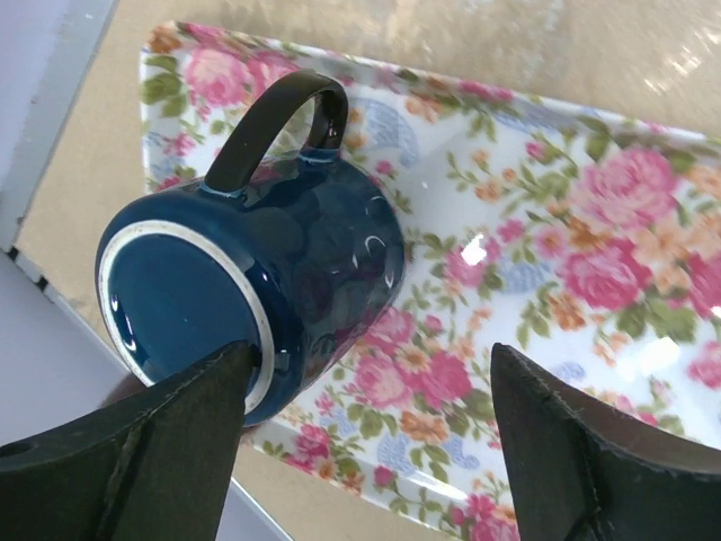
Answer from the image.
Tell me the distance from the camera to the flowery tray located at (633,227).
approx. 0.169 metres

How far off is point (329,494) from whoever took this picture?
approx. 0.294 metres

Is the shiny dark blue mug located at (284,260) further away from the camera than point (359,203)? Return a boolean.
false

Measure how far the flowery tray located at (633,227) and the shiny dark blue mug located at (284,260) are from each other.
approx. 0.125 metres

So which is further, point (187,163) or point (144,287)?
point (187,163)

